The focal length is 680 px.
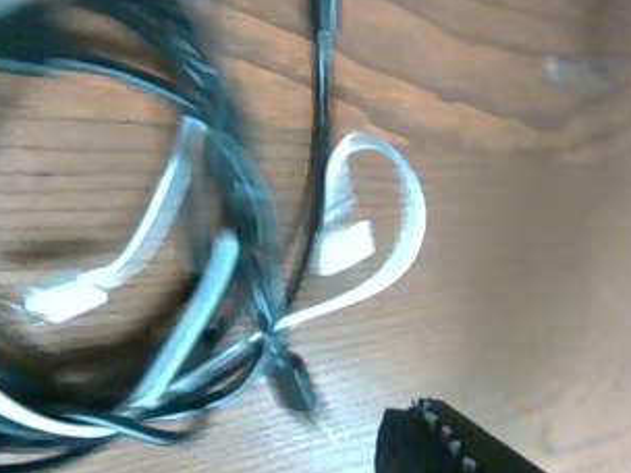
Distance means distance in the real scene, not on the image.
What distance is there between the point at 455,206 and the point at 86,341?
0.644 ft

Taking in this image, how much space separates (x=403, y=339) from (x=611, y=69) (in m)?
0.207

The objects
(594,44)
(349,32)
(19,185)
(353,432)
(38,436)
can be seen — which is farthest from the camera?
(594,44)

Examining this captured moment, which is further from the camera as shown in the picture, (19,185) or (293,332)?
(293,332)

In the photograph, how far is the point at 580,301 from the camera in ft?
1.605

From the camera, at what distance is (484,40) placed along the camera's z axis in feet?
1.015

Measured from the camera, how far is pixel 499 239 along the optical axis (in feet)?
1.235

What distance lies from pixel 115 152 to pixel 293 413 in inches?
5.88

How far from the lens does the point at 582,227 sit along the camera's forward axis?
17.88 inches

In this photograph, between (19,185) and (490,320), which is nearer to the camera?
(19,185)

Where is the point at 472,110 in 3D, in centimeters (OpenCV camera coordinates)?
(6.8, -5.7, 31.9)

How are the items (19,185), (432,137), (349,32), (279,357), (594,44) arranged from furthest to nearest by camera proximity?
1. (594,44)
2. (432,137)
3. (279,357)
4. (349,32)
5. (19,185)

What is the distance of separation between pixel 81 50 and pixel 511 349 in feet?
1.109

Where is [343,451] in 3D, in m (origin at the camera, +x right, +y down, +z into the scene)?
(0.011, 0.099, 0.326)

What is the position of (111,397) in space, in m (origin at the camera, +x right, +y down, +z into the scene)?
(-0.065, 0.052, 0.210)

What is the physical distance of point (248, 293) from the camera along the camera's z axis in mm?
243

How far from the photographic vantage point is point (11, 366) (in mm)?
179

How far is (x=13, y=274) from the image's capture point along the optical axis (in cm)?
17.1

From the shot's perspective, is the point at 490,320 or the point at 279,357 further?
the point at 490,320

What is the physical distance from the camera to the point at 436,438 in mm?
91

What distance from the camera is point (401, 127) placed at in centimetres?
28.3

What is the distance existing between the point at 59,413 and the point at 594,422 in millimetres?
506
